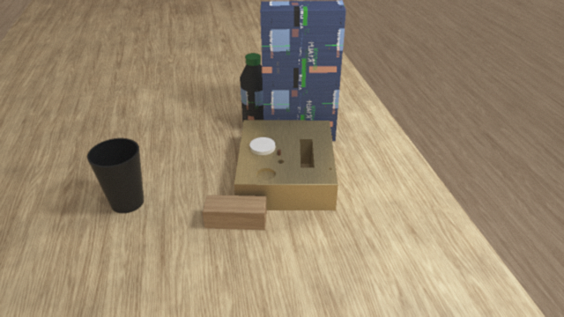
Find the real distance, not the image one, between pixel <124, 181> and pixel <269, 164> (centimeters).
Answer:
23 centimeters
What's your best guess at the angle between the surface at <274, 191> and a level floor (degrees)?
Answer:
90 degrees
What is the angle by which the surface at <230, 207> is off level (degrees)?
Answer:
1 degree
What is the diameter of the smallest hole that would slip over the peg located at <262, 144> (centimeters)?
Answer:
4 centimeters
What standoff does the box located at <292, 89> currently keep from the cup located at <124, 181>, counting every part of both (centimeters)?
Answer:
24 centimeters
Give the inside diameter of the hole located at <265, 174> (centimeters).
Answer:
3 centimeters
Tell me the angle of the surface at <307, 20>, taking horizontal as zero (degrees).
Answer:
90 degrees
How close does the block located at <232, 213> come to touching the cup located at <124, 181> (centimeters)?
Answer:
11 centimeters
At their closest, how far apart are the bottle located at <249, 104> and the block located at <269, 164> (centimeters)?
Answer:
6 centimeters
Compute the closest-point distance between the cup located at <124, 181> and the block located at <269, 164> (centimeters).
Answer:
15 centimeters
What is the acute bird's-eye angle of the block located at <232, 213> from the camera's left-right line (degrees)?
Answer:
3 degrees
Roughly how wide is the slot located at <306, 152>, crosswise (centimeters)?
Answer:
2 centimeters
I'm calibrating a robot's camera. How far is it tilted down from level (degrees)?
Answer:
37 degrees
